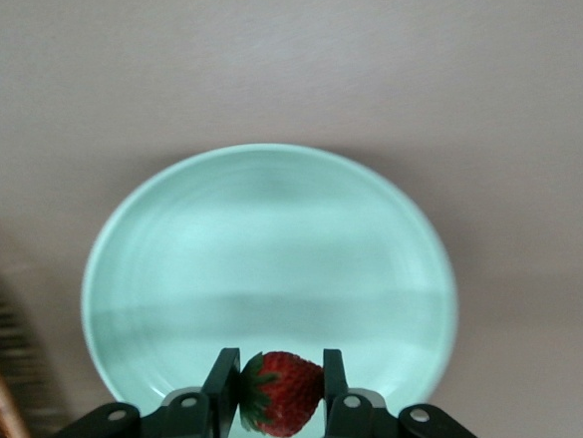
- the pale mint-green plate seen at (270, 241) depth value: 21.6 centimeters.
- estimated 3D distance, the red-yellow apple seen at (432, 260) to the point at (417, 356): Not in view.
